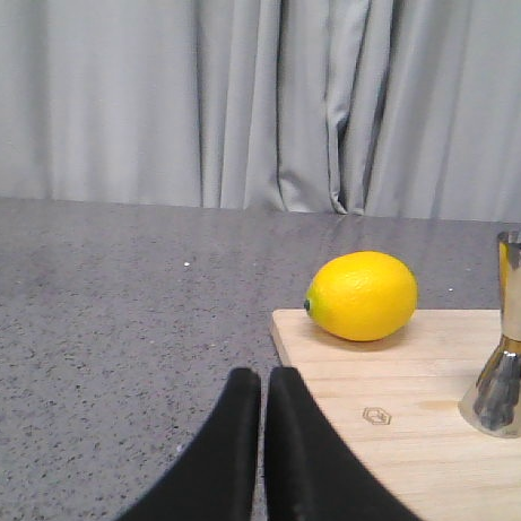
### how wide would u say the lemon is
[millimeters]
80 millimetres

### How far back from the lens is the lemon? [millimeters]
388 millimetres

